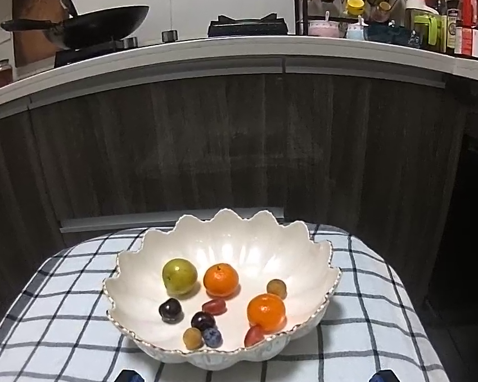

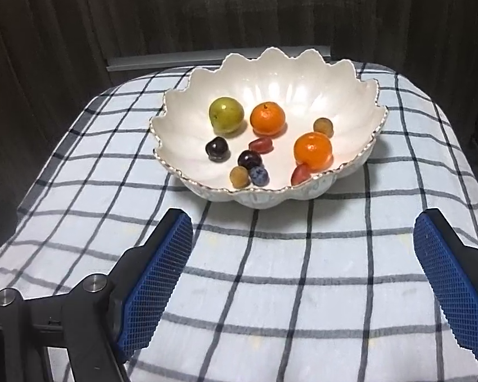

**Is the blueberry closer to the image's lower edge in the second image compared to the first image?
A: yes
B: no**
B: no

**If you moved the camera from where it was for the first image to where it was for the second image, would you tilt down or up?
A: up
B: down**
B: down

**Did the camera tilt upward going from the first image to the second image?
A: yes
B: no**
B: no

